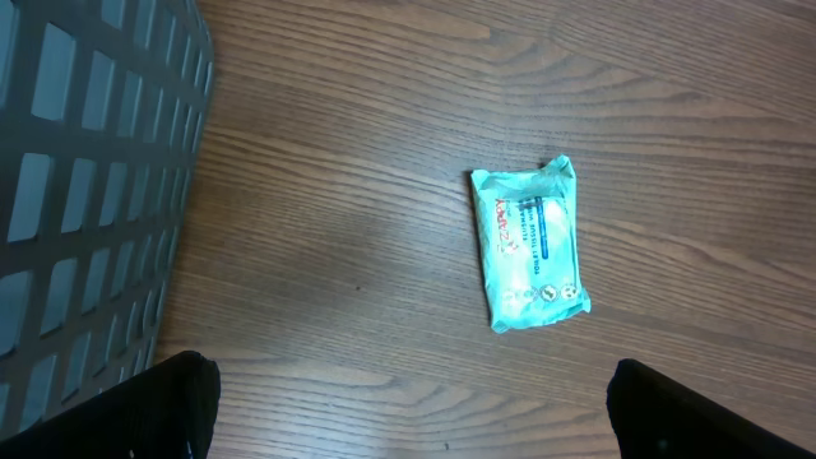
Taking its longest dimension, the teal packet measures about 12 cm.
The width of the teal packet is 7 cm.
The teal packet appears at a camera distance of 31 cm.
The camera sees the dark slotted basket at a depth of 15 cm.
